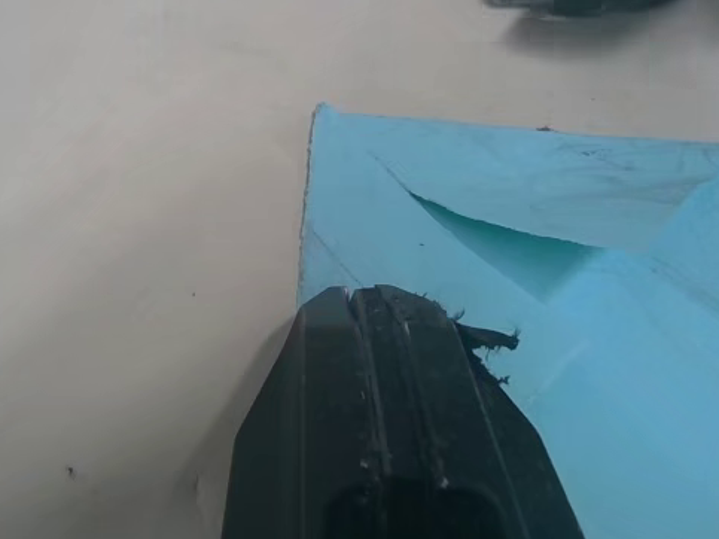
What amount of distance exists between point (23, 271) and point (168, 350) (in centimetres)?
2.6

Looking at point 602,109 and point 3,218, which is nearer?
point 3,218

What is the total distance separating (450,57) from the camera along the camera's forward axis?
0.133 m

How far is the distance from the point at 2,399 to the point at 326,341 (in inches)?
2.00

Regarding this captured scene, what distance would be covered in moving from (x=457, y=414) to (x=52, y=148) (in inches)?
3.14

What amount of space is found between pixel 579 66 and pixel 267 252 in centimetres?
9.3

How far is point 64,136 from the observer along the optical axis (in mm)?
97

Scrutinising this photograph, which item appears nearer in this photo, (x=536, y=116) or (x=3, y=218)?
(x=3, y=218)

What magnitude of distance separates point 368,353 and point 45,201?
0.062 m

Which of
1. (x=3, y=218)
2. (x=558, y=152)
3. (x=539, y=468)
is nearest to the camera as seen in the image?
(x=539, y=468)

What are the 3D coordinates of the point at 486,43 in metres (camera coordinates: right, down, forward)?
(0.029, -0.052, 0.137)

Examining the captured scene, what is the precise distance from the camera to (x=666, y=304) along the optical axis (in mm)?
118

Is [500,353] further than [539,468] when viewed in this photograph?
Yes

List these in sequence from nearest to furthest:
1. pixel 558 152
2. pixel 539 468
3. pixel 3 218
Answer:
1. pixel 539 468
2. pixel 3 218
3. pixel 558 152

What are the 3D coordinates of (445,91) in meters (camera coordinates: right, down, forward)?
(0.019, -0.039, 0.130)

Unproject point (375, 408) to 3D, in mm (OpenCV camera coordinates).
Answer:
(2, 15, 62)

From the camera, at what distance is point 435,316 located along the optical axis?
0.078 m

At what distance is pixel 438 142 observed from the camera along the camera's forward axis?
0.382 feet

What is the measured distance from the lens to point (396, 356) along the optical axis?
0.069 meters

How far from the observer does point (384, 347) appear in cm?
7.0

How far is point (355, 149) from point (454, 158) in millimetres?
20

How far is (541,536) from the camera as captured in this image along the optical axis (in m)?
0.057

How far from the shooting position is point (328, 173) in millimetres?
106
